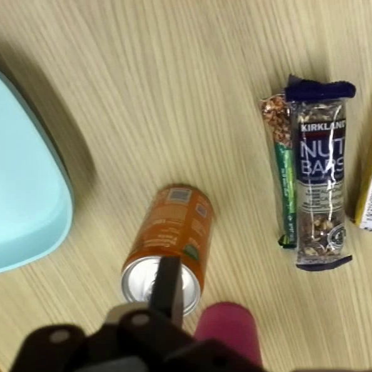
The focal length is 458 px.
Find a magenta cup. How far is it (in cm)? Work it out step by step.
Position in the image: (231, 332)
Edge pixels: (201, 314), (258, 338)
Apparent span = sqrt((258 - 201)**2 + (338 - 314)**2) = 62 px
Actual span ~ 5.8 cm
Distance from the camera = focal length * actual span / apparent span = 458 * 5.8 / 62 = 42.8 cm
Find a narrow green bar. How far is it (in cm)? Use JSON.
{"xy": [286, 188], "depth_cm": 35.0}
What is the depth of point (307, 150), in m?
0.32
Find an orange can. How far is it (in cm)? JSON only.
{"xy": [175, 225], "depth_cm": 32.2}
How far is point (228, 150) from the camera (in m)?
0.36
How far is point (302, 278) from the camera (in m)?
0.41
